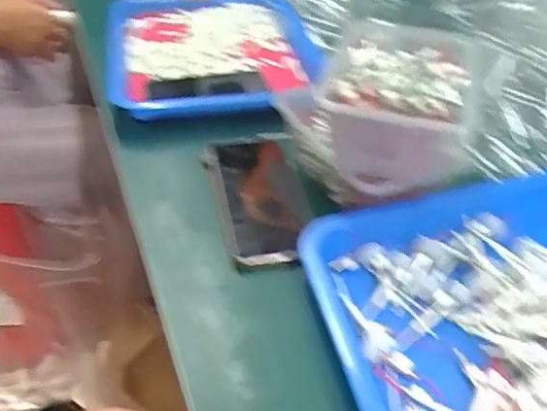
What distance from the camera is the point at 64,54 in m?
0.845

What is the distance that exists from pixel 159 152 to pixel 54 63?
1.258 feet

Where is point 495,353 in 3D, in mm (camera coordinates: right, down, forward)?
(143, 95, 358)

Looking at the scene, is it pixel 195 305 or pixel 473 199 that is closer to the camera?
pixel 195 305

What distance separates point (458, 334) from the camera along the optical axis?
38.3 centimetres

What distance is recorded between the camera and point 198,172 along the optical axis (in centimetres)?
56.7

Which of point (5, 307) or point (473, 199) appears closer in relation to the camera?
point (473, 199)

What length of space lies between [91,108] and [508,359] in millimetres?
740

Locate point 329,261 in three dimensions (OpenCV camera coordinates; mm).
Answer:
(46, 46, 445)

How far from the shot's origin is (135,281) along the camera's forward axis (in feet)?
3.285

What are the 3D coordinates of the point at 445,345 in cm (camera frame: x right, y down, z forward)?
(11.9, 9.7, 38.4)

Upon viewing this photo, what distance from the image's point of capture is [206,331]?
396mm

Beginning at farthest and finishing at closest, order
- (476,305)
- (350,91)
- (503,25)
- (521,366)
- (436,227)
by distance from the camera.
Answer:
(503,25) > (436,227) > (350,91) > (476,305) > (521,366)

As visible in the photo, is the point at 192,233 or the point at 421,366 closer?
the point at 421,366

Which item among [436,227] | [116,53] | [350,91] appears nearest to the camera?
[350,91]

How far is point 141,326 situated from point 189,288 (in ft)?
2.797

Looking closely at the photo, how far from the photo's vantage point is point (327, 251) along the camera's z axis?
1.462 ft

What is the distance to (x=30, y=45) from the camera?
2.710ft

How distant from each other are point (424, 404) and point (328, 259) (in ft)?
0.446

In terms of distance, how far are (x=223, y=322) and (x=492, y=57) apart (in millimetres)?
447

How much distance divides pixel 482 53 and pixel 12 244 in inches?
29.89

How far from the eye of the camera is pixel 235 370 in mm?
375

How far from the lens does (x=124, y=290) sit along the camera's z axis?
1.019 meters
